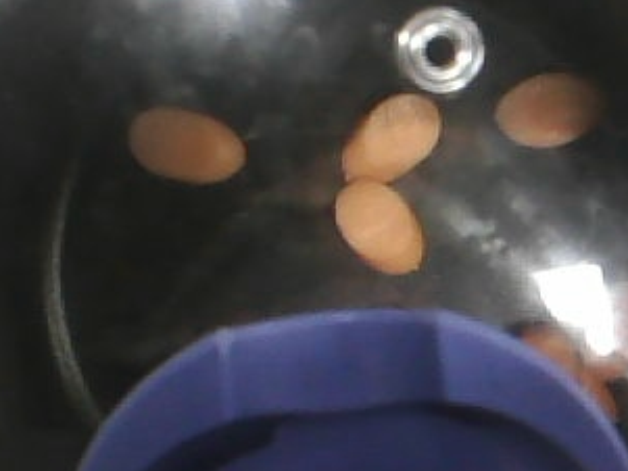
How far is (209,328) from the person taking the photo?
0.821 feet

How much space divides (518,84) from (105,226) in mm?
103

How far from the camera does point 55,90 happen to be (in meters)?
0.212

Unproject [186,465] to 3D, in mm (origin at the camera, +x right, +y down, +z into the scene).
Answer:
(-11, 20, 88)

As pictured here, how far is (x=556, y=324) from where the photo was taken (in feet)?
0.811

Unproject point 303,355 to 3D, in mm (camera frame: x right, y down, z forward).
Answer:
(-1, 10, 85)

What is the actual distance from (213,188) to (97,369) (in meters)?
0.053

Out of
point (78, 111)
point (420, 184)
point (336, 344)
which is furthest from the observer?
point (420, 184)

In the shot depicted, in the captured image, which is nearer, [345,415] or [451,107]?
[345,415]

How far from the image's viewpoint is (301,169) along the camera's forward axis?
0.246 m

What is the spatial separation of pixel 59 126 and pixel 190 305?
0.179ft

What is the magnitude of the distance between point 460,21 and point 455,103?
1.9cm

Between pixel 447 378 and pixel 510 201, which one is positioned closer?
pixel 447 378

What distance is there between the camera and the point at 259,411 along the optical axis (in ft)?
0.281

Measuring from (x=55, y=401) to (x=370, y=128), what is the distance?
9.6 centimetres

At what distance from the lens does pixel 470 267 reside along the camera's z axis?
0.811 ft

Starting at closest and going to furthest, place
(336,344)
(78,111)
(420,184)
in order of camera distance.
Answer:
(336,344) < (78,111) < (420,184)

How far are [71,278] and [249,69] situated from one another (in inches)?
2.57

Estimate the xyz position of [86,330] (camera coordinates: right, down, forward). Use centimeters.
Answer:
(-5.5, 2.3, 24.9)

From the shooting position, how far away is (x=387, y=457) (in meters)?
0.089

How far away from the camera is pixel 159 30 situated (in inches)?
8.78

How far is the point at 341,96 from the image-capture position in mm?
244
